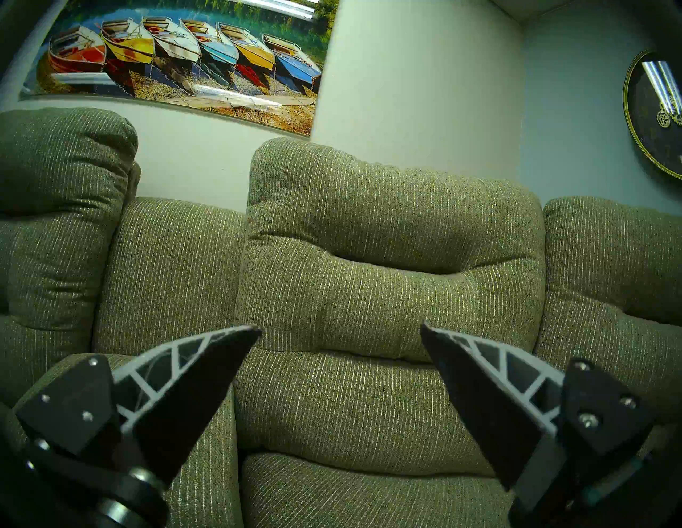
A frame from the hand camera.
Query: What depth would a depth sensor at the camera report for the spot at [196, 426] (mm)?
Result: 73
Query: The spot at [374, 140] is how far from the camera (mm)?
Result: 1009
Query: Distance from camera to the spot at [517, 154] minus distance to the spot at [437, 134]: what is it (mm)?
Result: 175
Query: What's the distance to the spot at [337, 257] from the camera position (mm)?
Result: 563
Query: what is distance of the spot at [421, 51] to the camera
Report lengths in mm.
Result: 1019
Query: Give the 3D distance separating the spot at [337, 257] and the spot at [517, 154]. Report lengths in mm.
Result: 1327
